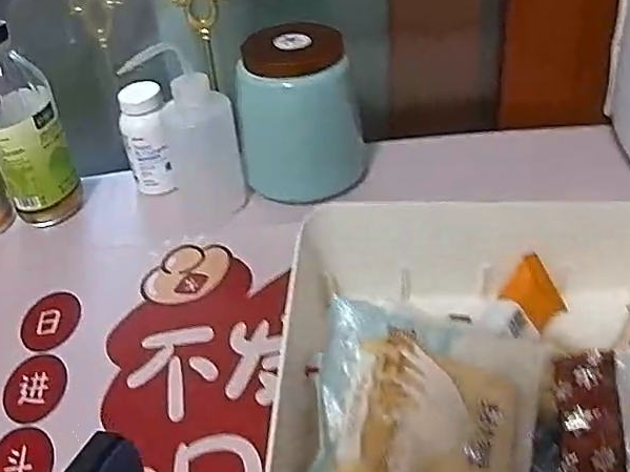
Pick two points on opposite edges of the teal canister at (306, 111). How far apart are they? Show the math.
True span ~ 9.8 cm
Endpoints: (239, 123), (356, 103)
Apparent span = sqrt((356 - 239)**2 + (123 - 103)**2) = 119 px
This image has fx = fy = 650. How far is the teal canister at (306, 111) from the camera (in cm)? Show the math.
Depth = focal length * true span / apparent span = 650 * 9.8 / 119 = 53.5 cm
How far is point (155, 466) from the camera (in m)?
0.376
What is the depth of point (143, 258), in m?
0.517
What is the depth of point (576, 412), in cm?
34.2
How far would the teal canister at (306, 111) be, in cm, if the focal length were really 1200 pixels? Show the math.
Depth = focal length * true span / apparent span = 1200 * 9.8 / 119 = 98.8 cm
